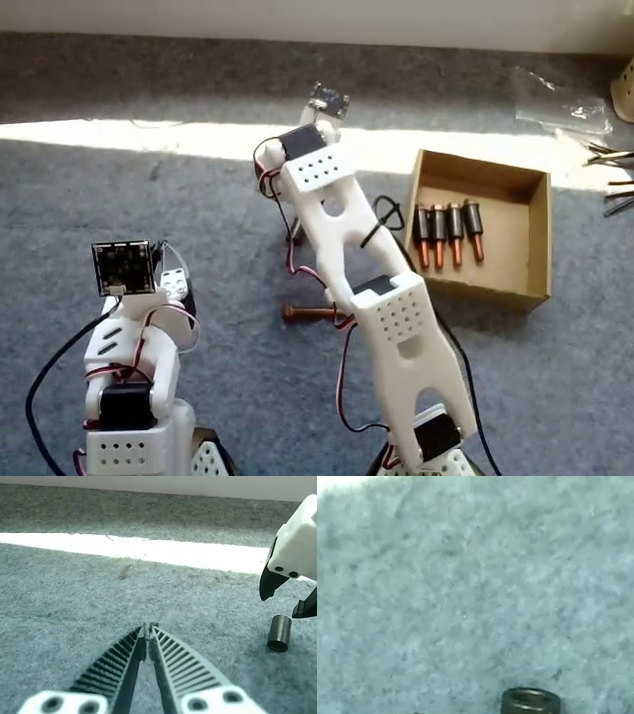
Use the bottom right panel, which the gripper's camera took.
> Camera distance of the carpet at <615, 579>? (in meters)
0.137 meters
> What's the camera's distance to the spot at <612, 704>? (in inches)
5.6 inches
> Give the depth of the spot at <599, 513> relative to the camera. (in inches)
5.3 inches
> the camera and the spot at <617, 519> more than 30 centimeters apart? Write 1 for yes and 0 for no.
0
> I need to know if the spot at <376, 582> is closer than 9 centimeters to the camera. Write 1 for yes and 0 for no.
0
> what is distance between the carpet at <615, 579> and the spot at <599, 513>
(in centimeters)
1.9 centimeters
